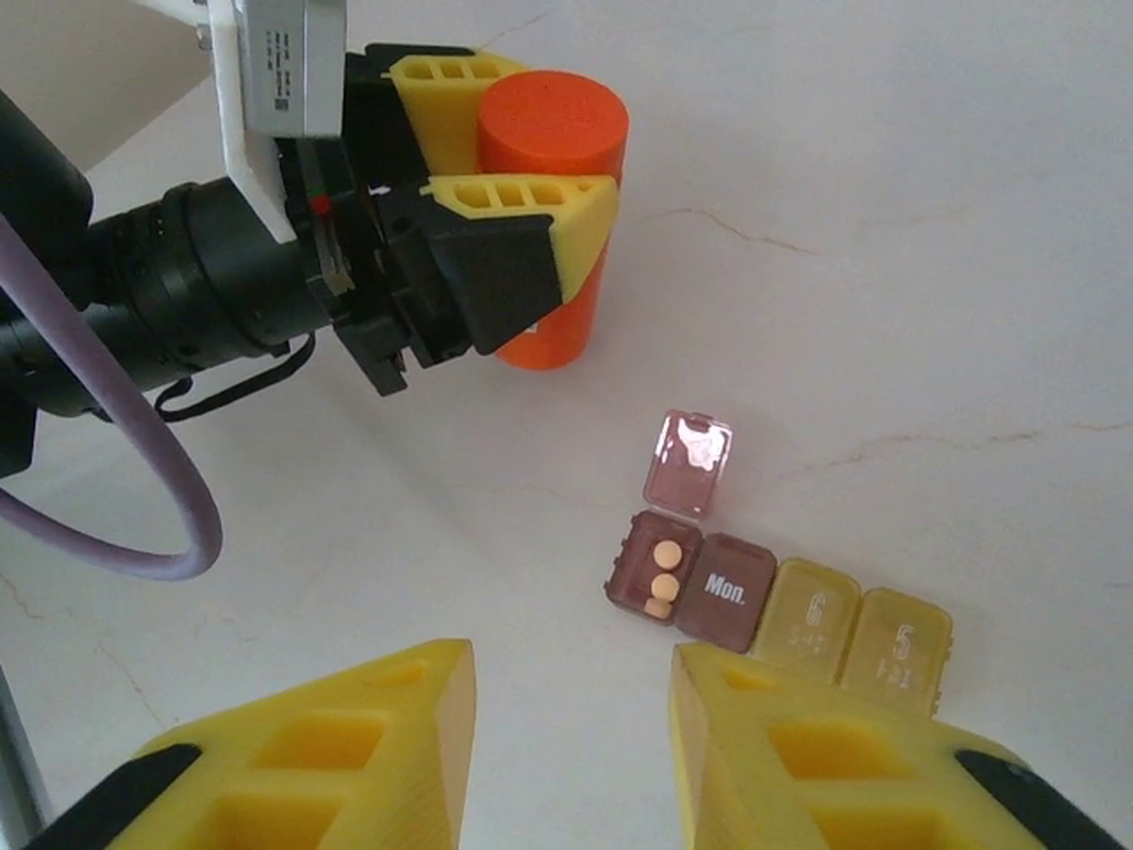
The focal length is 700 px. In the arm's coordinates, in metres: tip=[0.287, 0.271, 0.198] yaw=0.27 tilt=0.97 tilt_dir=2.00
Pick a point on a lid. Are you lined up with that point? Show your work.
Lid: pixel (694, 443)
Where the gripper would land if lowered vertically: (683, 745)
Error right in the picture: about 0.014 m
Error up in the picture: about 0.104 m
Picture right, in the arm's axes = (cos(yaw), sin(yaw)) = (cos(0.27), sin(0.27)) = (0.964, 0.267)
Picture up, in the arm's axes = (-sin(yaw), cos(yaw)) = (-0.267, 0.964)
Move = error right * picture right + error up * picture up = 0.014 * (0.964, 0.267) + 0.104 * (-0.267, 0.964) = (-0.014, 0.104) m
New position = tip + move = (0.287, 0.271) + (-0.014, 0.104) = (0.273, 0.375) m
Distance to move = sqrt((-0.014)^2 + 0.104^2) = 0.105 m
Lined up (within 0.02 m)? 0.105 >= 0.02, so no
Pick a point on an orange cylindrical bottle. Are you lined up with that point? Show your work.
Orange cylindrical bottle: pixel (549, 123)
Where the gripper would land if lowered vertically: (683, 745)
Error right in the picture: about -0.019 m
Error up in the picture: about 0.175 m
Picture right, in the arm's axes = (cos(yaw), sin(yaw)) = (cos(0.27), sin(0.27)) = (0.964, 0.267)
Picture up, in the arm's axes = (-sin(yaw), cos(yaw)) = (-0.267, 0.964)
Move = error right * picture right + error up * picture up = -0.019 * (0.964, 0.267) + 0.175 * (-0.267, 0.964) = (-0.065, 0.164) m
New position = tip + move = (0.287, 0.271) + (-0.065, 0.164) = (0.222, 0.435) m
Distance to move = sqrt((-0.065)^2 + 0.164^2) = 0.176 m
Lined up (within 0.02 m)? 0.176 >= 0.02, so no
